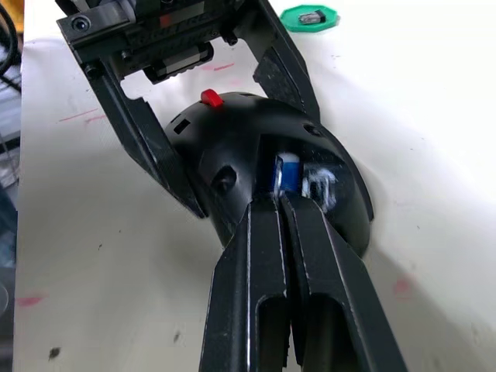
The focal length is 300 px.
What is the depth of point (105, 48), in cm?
11.6
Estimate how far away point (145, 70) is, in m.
0.153
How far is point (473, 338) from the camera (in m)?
0.093
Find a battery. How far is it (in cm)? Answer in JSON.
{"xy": [315, 17], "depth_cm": 24.0}
